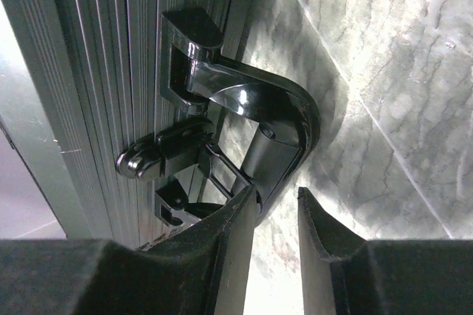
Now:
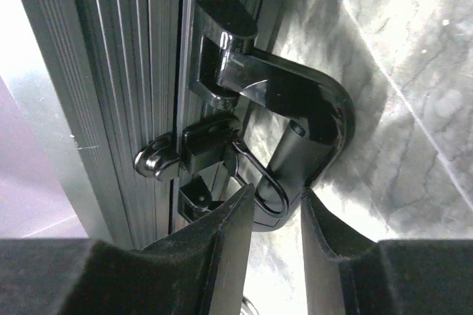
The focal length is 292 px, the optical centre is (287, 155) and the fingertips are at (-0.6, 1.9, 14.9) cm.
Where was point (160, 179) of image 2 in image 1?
[143, 179]
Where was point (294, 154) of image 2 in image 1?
[266, 156]
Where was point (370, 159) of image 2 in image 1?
[336, 159]
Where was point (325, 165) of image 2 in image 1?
[295, 165]
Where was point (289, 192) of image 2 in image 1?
[262, 191]
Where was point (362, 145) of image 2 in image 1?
[328, 145]
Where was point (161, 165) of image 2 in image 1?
[143, 166]
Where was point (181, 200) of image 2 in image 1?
[158, 202]
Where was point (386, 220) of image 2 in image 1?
[353, 215]
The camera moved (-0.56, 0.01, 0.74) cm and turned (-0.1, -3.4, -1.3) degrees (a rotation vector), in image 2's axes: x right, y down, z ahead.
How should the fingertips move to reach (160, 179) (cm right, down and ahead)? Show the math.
Same point in image 1: (143, 179)
Lens distortion: small
With the camera's turn undone = (143, 179) rotated by (0.1, 3.4, 1.3) degrees = (163, 175)
Disparity in y = 175 - 179 = -4 px, too small to triangulate
Depth ≈ 13.7 cm
Right of the camera = (x - centre x) · depth / focal length = (160 - 287) · 13.7 / 292 = -6.0 cm
Down from the camera = (y - centre y) · depth / focal length = (179 - 155) · 13.7 / 292 = 1.1 cm
Offset = (right, down, depth) - fingertips = (-6.0, 1.1, 13.7) - (-0.6, 1.9, 14.9) = (-5.4, -0.8, -1.2) cm
Between the fingers? no
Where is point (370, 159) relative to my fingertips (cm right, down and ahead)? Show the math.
Same point in image 1: (336, 159)
Lens distortion: small
With the camera's turn undone = (336, 159) rotated by (0.1, 3.4, 1.3) degrees = (354, 160)
Disparity in x = 354 - 370 = -16 px
Pixels from centre = 354 - 287 = 67 px
Depth = (focal length · move right - pixels from centre · move ahead) / disparity = (292 · (-0.56) - 67 · 0.74) / (-16) = (-163.52 - 49.58) / (-16) = -213.1 / (-16) = 13.3 cm
Right of the camera = (x - centre x) · depth / focal length = (370 - 287) · 13.3 / 292 = 3.8 cm
Down from the camera = (y - centre y) · depth / focal length = (159 - 155) · 13.3 / 292 = 0.2 cm
Offset = (right, down, depth) - fingertips = (3.8, 0.2, 13.3) - (-0.6, 1.9, 14.9) = (4.4, -1.7, -1.6) cm
Between the fingers? no
